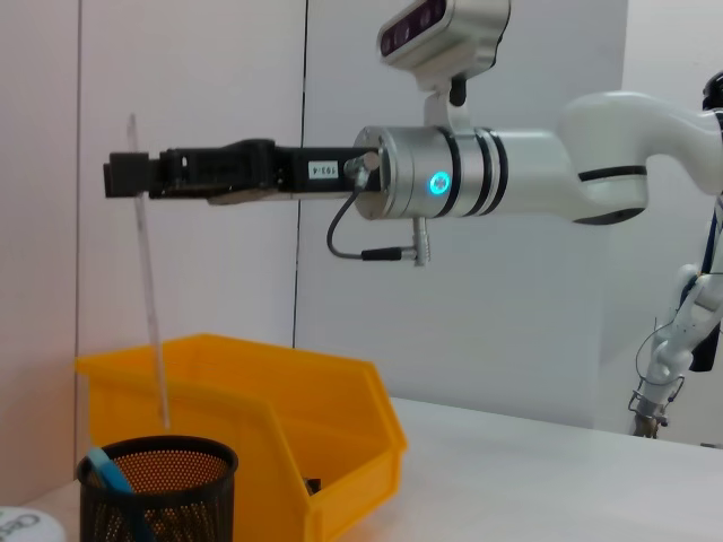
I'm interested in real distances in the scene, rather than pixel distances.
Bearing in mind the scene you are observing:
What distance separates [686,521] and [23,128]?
23.99 inches

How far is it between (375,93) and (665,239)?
1.71 metres

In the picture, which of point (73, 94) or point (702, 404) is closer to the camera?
point (73, 94)

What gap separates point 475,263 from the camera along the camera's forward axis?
865 mm

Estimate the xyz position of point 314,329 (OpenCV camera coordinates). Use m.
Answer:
(-0.055, 0.076, 0.947)

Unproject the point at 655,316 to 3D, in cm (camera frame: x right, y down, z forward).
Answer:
(100.1, 14.2, 230.6)

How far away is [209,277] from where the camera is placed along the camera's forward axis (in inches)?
29.58

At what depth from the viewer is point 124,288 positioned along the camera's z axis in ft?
2.06

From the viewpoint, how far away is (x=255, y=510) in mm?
468

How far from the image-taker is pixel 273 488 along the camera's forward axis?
459mm

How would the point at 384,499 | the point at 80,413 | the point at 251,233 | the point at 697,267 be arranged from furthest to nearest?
the point at 697,267, the point at 251,233, the point at 80,413, the point at 384,499

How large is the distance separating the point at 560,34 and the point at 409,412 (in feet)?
1.58

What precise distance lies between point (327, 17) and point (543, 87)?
294 mm

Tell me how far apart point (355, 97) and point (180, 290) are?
0.36 metres

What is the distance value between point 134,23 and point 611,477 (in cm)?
60.9

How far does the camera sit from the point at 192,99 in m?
0.70

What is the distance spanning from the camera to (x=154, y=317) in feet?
2.19

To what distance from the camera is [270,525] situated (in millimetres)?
465

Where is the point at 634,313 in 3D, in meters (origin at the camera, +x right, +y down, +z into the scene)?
(0.937, 0.132, 2.323)

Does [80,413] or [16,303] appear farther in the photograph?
[80,413]

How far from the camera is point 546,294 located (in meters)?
0.84

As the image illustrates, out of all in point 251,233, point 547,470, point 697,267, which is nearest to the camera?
point 547,470

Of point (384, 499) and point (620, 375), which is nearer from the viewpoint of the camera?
point (384, 499)
